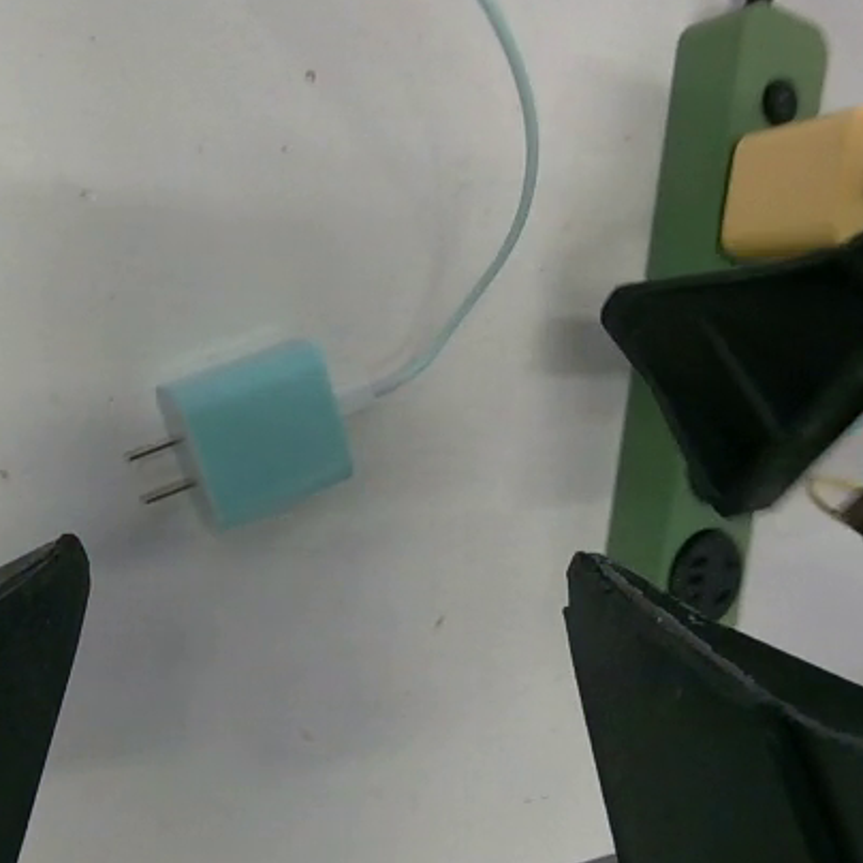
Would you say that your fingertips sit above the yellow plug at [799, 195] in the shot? no
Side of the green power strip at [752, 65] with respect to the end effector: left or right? right
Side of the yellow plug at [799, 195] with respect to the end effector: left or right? right
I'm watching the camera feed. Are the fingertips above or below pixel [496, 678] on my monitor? above
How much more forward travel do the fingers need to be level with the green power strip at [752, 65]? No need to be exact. 21 centimetres
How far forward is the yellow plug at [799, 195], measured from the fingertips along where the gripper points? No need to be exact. 15 centimetres
